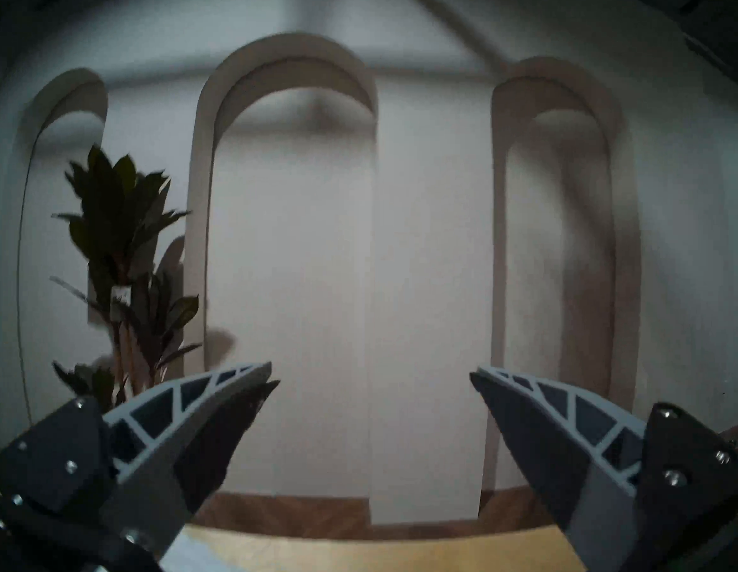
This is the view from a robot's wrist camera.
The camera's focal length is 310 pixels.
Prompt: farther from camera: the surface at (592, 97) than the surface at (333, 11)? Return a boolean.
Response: true

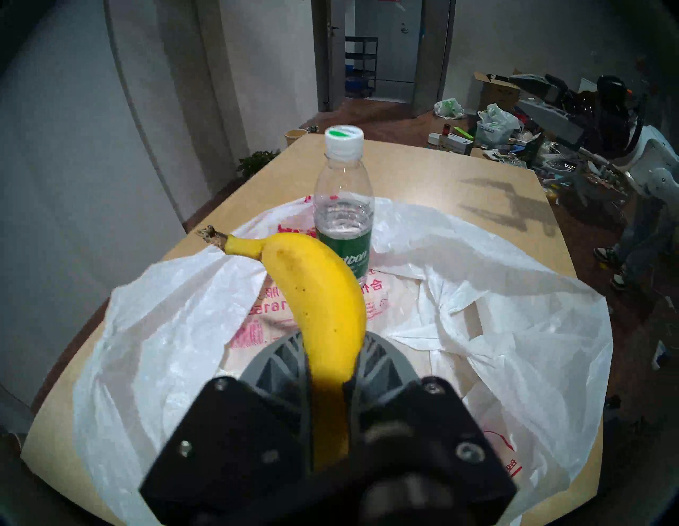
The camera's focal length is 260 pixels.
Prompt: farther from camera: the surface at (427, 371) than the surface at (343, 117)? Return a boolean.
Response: false

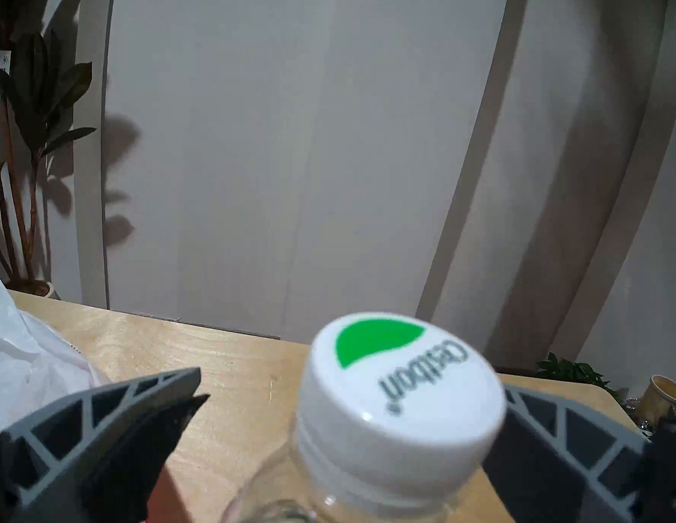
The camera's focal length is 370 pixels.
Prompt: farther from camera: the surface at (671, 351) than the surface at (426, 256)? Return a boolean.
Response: true

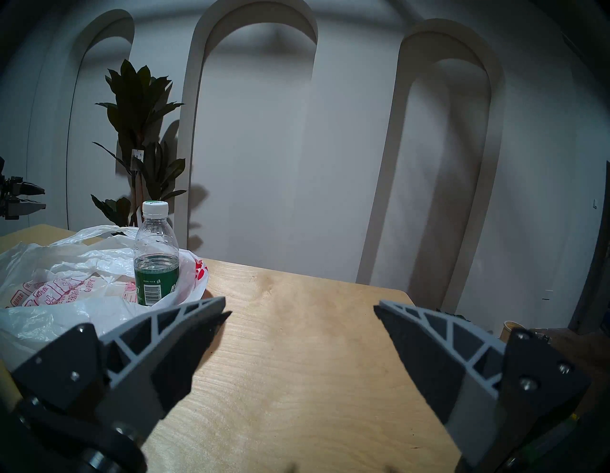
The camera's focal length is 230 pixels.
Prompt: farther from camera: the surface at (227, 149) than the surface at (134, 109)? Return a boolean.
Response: true

